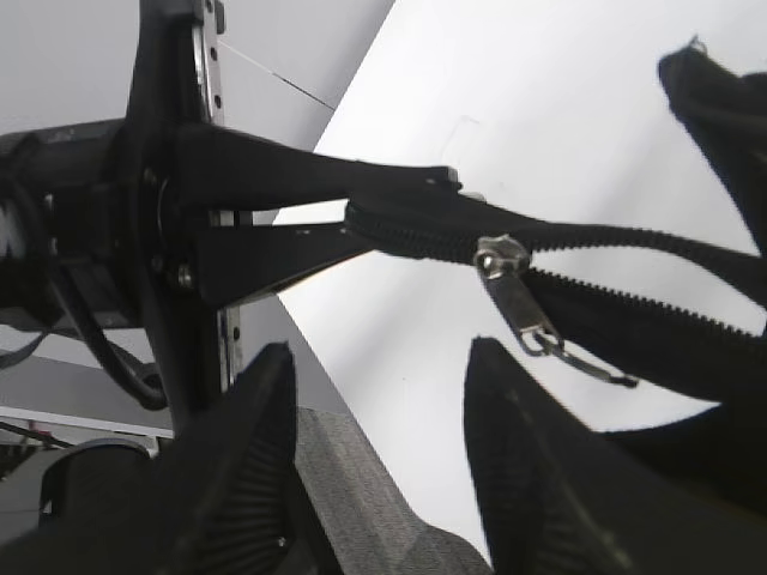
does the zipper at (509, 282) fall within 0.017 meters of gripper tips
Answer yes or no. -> No.
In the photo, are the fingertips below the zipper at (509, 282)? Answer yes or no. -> Yes.
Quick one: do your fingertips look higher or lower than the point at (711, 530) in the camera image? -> Higher.
